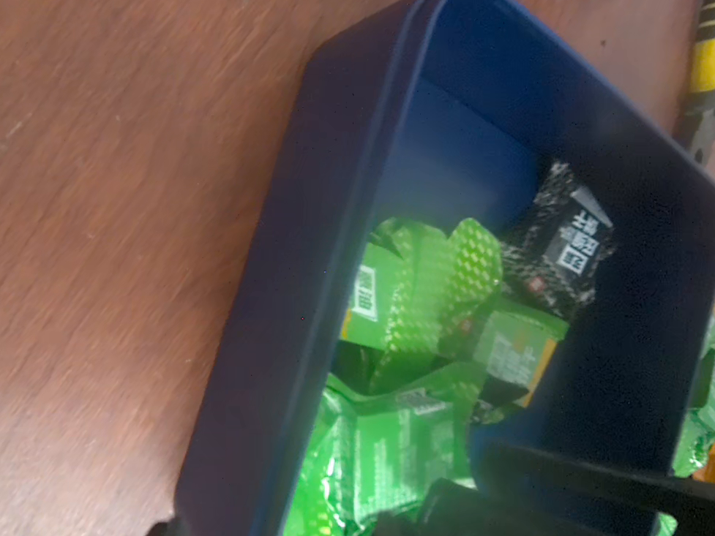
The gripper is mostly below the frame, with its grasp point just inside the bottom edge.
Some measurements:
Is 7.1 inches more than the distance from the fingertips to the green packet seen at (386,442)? yes
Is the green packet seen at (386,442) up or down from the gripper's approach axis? down
